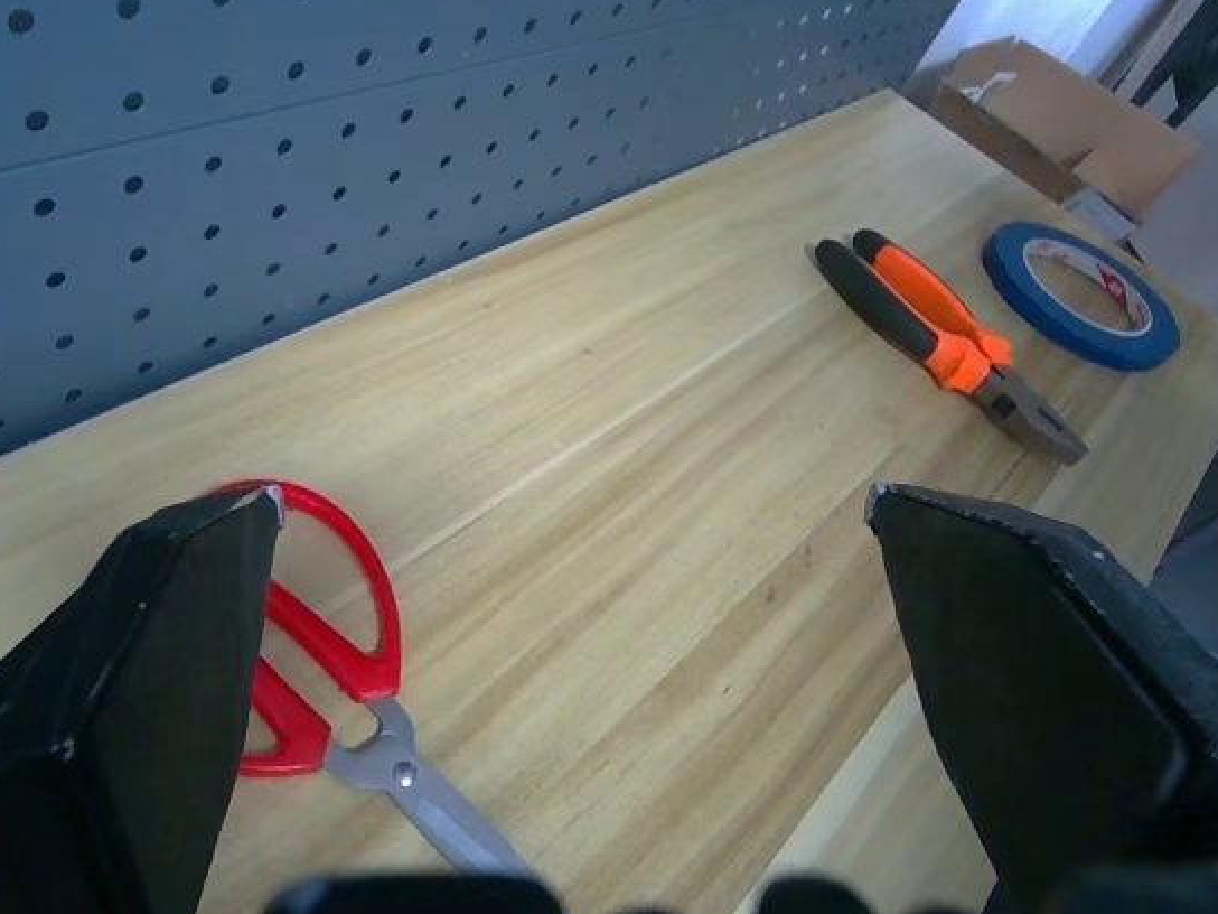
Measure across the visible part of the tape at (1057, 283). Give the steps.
True span ≈ 11.6 cm
Opposite edges: (988, 244), (1175, 351)
Span in pixels = √((1175 − 988)² + (351 − 244)²) = 215 px
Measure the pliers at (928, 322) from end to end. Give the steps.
True span ≈ 15.2 cm
Opposite edges: (833, 240), (1083, 455)
Span in pixels = √((1083 − 833)² + (455 − 240)²) = 330 px
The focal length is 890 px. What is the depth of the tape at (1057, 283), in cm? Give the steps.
Distance from the camera = focal length × true span / span in pixels = 890 × 11.6 / 215 = 48.0 cm
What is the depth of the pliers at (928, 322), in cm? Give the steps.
Distance from the camera = focal length × true span / span in pixels = 890 × 15.2 / 330 = 41.0 cm
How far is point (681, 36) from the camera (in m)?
0.379
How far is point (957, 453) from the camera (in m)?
0.394
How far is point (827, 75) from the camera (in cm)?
52.3
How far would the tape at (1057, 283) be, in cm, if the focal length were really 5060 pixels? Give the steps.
Distance from the camera = focal length × true span / span in pixels = 5060 × 11.6 / 215 = 273.0 cm
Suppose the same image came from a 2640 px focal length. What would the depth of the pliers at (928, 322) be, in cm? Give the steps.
Distance from the camera = focal length × true span / span in pixels = 2640 × 15.2 / 330 = 121.6 cm
